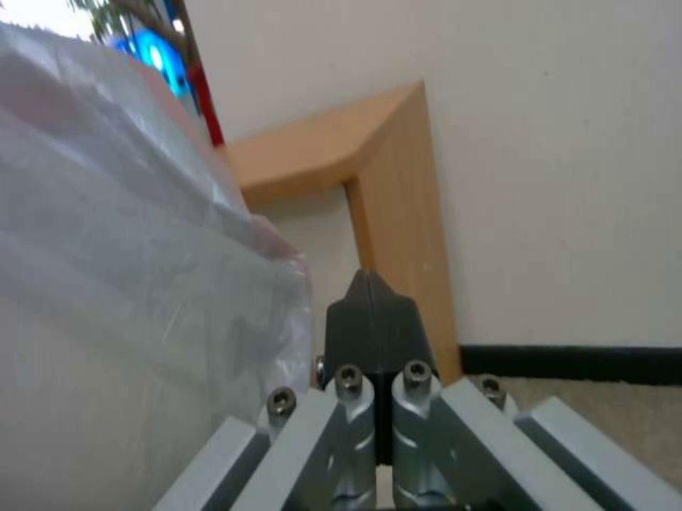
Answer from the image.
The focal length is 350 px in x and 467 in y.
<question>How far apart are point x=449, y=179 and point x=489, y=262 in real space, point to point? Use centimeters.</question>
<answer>About 14.7 cm apart.</answer>
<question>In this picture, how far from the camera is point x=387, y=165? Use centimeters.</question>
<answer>The depth is 33.5 cm.</answer>
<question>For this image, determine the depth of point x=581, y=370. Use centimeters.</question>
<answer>64.9 cm.</answer>
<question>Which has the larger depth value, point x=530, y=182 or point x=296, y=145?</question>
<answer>point x=530, y=182</answer>
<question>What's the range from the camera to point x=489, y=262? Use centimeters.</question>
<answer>Looks like 65.2 cm.</answer>
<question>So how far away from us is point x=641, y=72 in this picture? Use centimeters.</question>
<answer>Depth: 47.6 cm.</answer>
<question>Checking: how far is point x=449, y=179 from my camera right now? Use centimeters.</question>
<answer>About 61.6 cm.</answer>
